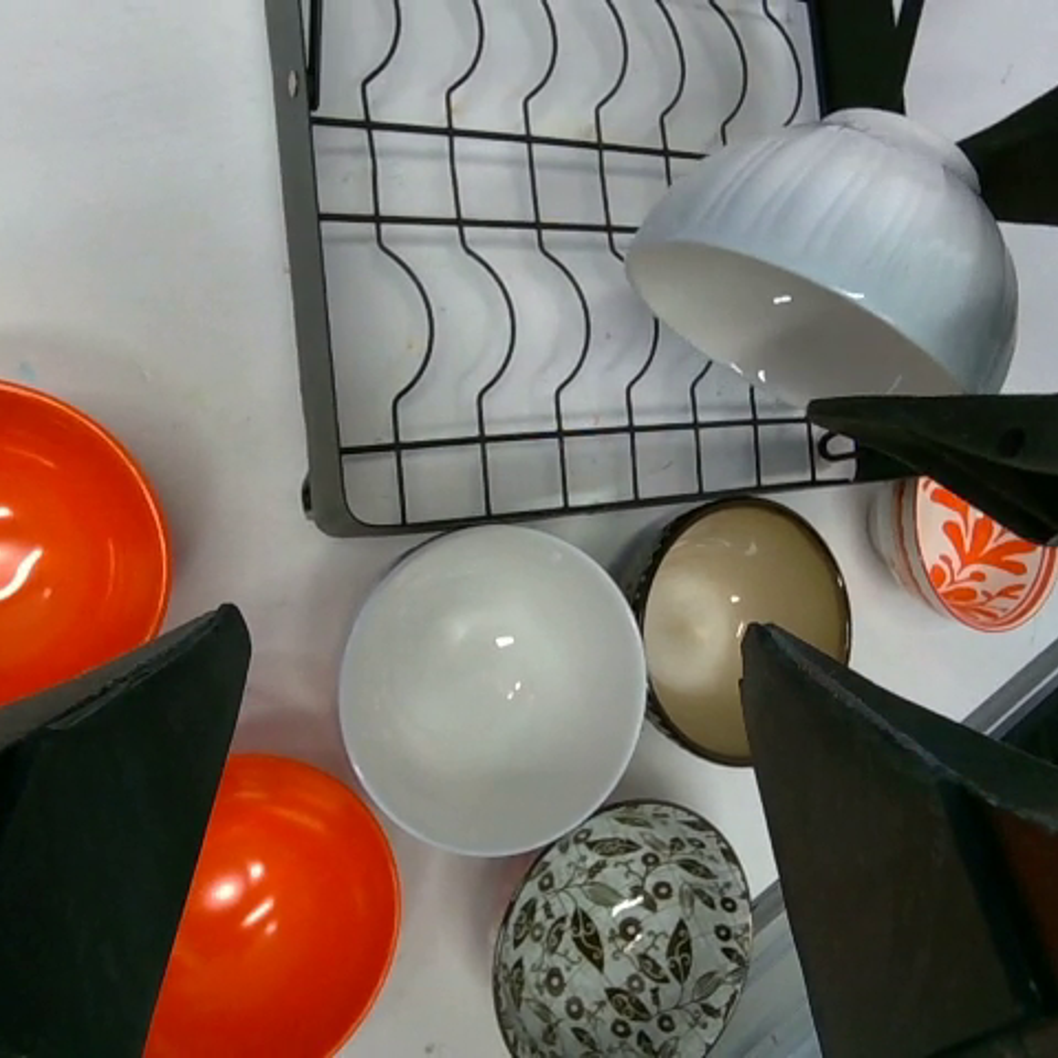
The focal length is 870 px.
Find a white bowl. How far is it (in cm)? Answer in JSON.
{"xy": [829, 254], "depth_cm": 20.7}
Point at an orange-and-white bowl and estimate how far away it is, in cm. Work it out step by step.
Position in the image: (953, 556)
Endpoints: (872, 510), (1042, 604)
Apparent size = √((1042 - 872)² + (604 - 510)²) = 194 px
Real size ≈ 10.3 cm
Depth = focal length · real size / apparent size = 870 · 10.3 / 194 = 46.2 cm
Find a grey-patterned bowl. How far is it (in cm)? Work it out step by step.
Position in the image: (624, 935)
Endpoints: (501, 930), (750, 930)
Apparent size = 750 - 501 = 249 px
Real size ≈ 10.5 cm
Depth = focal length · real size / apparent size = 870 · 10.5 / 249 = 36.7 cm
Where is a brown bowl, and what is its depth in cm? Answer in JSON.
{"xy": [737, 563], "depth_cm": 40.1}
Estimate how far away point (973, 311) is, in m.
0.213
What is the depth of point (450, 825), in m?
0.308
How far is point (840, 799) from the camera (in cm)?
10.3
